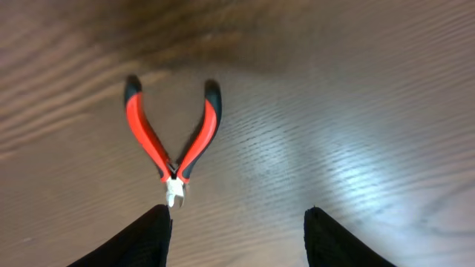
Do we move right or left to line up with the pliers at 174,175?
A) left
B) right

A

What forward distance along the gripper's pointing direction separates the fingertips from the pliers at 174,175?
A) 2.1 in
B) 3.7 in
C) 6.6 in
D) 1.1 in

B

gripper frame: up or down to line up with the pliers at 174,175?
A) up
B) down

B

